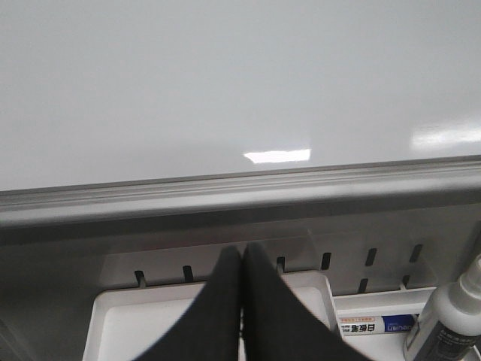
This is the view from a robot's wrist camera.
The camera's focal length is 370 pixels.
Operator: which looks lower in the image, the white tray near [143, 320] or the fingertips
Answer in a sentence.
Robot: The white tray near [143, 320] is lower in the image.
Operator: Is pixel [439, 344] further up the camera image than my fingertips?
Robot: No.
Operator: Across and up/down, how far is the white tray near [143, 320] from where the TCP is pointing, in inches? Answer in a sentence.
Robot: The planar move that aligns the end effector with the white tray near [143, 320] is 3 in to the left and 6 in down.
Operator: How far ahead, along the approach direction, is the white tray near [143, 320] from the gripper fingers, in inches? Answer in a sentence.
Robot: The white tray near [143, 320] lies ahead of the gripper tips, along the gripper axis, by 6 in.
